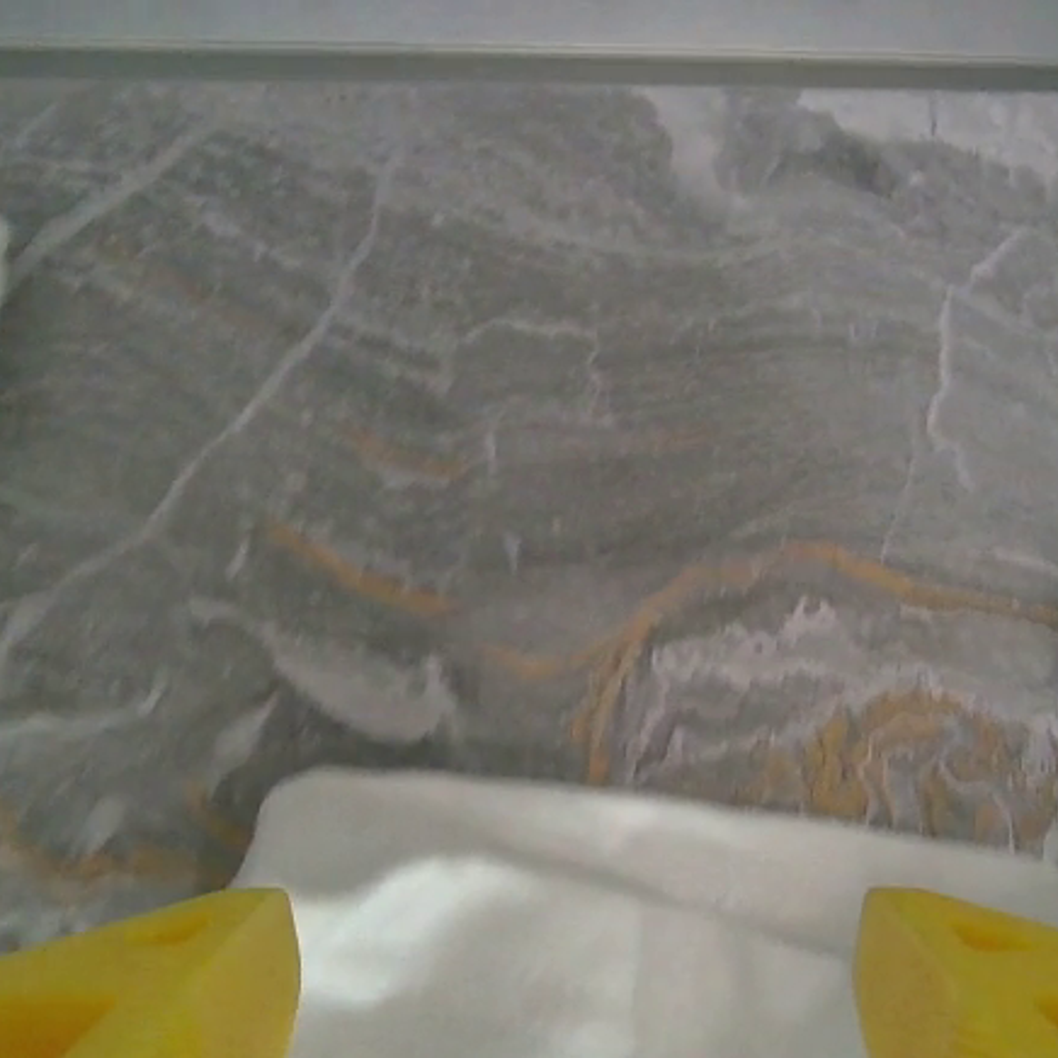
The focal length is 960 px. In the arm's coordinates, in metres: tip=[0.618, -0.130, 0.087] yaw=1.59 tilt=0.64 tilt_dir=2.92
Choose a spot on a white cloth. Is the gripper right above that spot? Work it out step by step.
White cloth: at (559, 976)
Going straight down, the gripper lands at: (512, 873)
Error right in the picture ≈ 0.008 m
Error up in the picture ≈ -0.015 m
Picture right, in the arm's axes = (cos(yaw), sin(yaw)) = (cos(1.59), sin(1.59)) = (-0.019, 1.000)
Picture up, in the arm's axes = (-sin(yaw), cos(yaw)) = (-1.000, -0.019)
Move = error right × picture right + error up × picture up = 0.008 × (-0.019, 1.000) + (-0.015) × (-1.000, -0.019) = (0.015, 0.008) m
Target = tip + move = (0.618, -0.130) + (0.015, 0.008) = (0.633, -0.122) m
Distance to move = √(0.015² + 0.008²) = 0.017 m
Lined up (within 0.02 m)? 0.017 < 0.02, so yes
